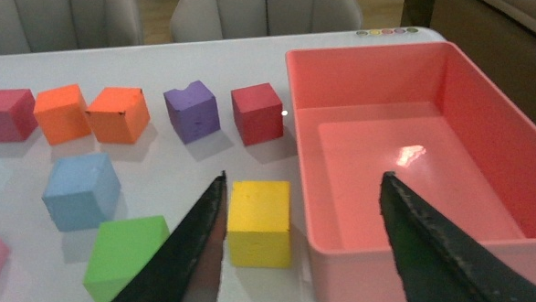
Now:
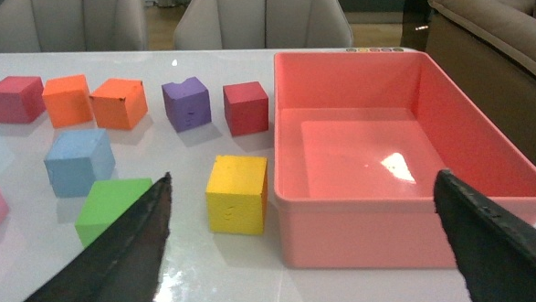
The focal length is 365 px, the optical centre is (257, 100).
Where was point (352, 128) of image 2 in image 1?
[374, 129]
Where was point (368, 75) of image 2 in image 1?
[389, 69]
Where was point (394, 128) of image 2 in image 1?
[419, 127]
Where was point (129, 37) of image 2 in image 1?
[122, 30]
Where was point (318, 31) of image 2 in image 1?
[324, 11]
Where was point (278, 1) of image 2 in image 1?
out of view
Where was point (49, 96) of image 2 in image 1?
[42, 113]
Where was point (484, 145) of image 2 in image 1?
[531, 156]
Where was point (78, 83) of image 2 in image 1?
[72, 96]
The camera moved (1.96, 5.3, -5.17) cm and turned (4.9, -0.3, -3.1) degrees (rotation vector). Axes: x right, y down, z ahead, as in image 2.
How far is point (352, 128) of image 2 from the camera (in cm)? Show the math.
Match in image 1: (374, 129)
Lens distortion: small
Without the rotation = (374, 129) rotated by (-4.9, 0.3, 3.1) degrees = (375, 167)
Parallax in y = 167 - 128 = 39 px
Pixels from centre = 167 - 100 = 67 px
Depth = (focal length * move down - pixels from centre * move ahead) / parallax = (365 * 5.3 - 67 * (-5.17)) / 39 = (1934.5 - (-346.39)) / 39 = 2280.89 / 39 = 58.5 cm
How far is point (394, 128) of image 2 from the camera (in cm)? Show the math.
Match in image 1: (419, 127)
Lens distortion: small
Without the rotation = (419, 127) rotated by (-4.9, 0.3, 3.1) degrees = (421, 168)
Parallax in y = 168 - 128 = 40 px
Pixels from centre = 168 - 100 = 68 px
Depth = (focal length * move down - pixels from centre * move ahead) / parallax = (365 * 5.3 - 68 * (-5.17)) / 40 = (1934.5 - (-351.56)) / 40 = 2286.06 / 40 = 57.2 cm
